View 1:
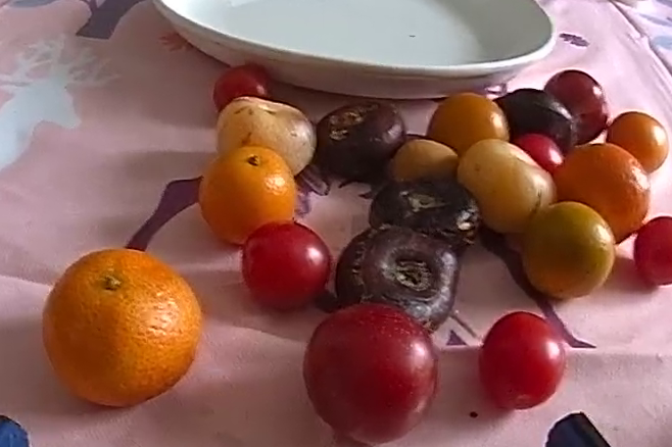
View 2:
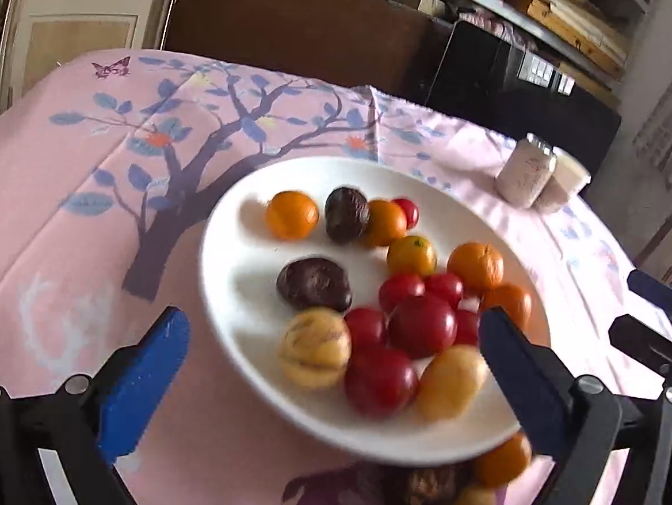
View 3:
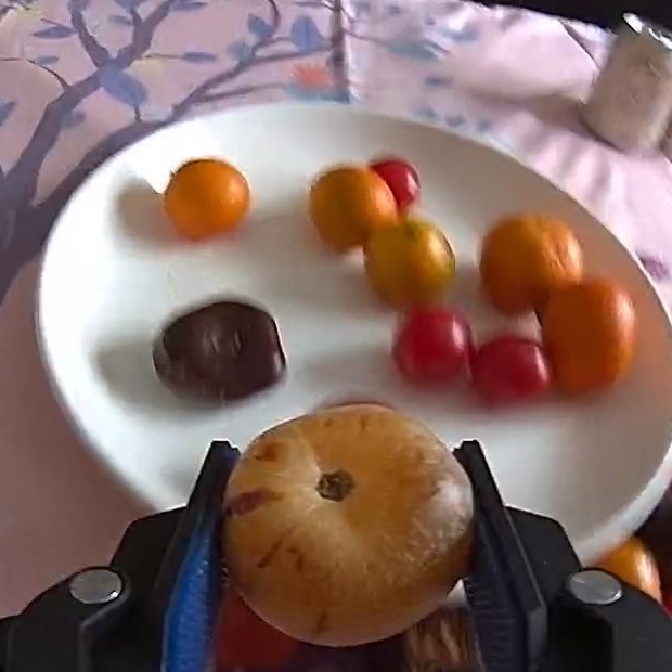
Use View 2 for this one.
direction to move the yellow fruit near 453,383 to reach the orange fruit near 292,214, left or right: left
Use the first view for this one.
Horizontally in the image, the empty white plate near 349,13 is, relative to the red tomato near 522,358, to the left.
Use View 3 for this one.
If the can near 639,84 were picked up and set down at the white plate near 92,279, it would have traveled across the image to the left.
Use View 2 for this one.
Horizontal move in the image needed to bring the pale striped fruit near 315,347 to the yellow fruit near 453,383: right.
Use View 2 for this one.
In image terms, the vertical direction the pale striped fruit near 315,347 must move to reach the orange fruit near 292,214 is up.
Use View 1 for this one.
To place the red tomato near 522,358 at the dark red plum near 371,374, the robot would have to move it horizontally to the left in the image.
